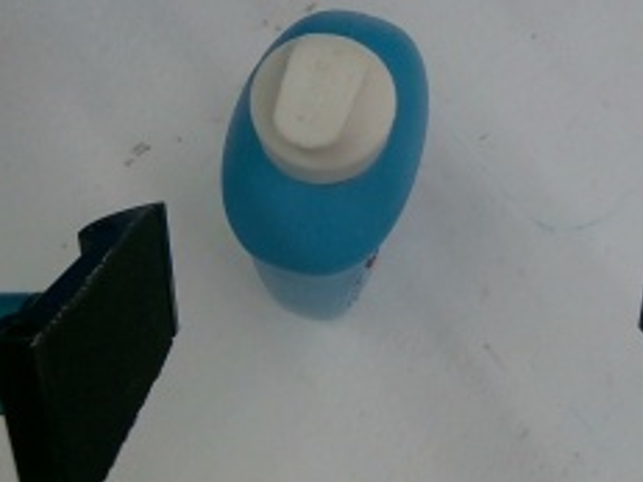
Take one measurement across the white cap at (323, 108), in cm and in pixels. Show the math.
Physical span ~ 3.1 cm
Edge pixels: (255, 86), (387, 130)
Span in the image = sqrt((387 - 255)**2 + (130 - 86)**2) = 139 px
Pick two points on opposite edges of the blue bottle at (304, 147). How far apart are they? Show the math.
Physical span ~ 4.9 cm
Edge pixels: (235, 113), (404, 198)
Span in the image = sqrt((404 - 235)**2 + (198 - 113)**2) = 189 px
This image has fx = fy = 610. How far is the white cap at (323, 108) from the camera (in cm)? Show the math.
Depth = focal length * physical span / span in the image = 610 * 3.1 / 139 = 13.6 cm
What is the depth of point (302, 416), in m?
0.297
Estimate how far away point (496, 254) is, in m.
0.321
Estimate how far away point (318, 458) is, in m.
0.292
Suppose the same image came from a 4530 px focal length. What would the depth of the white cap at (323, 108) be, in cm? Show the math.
Depth = focal length * physical span / span in the image = 4530 * 3.1 / 139 = 101.0 cm
